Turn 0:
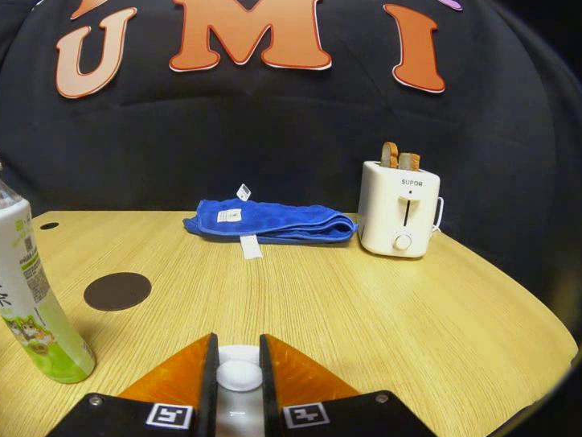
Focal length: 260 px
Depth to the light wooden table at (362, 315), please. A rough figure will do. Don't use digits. Twenty-eight centimetres
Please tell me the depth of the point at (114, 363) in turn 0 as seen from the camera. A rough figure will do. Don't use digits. Sixteen centimetres
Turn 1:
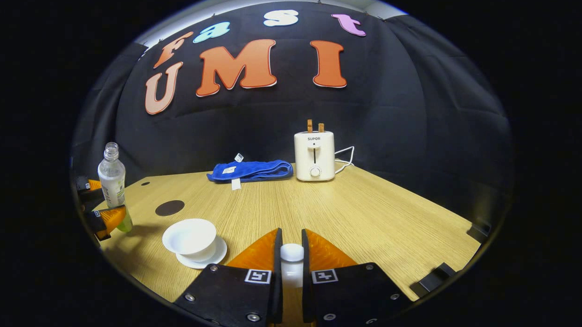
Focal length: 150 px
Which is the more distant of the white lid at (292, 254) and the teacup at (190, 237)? The teacup
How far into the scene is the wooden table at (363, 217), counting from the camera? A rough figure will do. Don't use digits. Twenty-five centimetres
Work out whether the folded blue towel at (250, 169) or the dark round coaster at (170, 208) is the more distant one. The folded blue towel
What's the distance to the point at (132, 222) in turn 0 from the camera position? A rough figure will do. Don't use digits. Fifty-seven centimetres
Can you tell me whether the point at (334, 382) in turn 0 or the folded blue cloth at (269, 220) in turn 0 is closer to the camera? The point at (334, 382) in turn 0
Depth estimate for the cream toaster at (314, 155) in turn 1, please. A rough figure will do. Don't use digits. Forty-five centimetres
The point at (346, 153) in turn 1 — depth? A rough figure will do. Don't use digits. Seventy-three centimetres
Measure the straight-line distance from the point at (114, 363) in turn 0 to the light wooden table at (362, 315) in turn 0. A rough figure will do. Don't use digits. Twenty-eight centimetres
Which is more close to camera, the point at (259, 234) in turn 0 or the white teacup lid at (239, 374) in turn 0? The white teacup lid at (239, 374) in turn 0
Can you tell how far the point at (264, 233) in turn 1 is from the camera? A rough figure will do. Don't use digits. Twenty-three centimetres
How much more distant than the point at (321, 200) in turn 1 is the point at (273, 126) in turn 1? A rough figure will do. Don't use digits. Thirty centimetres
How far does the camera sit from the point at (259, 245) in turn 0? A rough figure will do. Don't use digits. Forty-nine centimetres
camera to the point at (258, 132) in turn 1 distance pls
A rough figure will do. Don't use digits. Sixty-four centimetres
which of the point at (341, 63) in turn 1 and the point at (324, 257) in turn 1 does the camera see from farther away The point at (341, 63) in turn 1
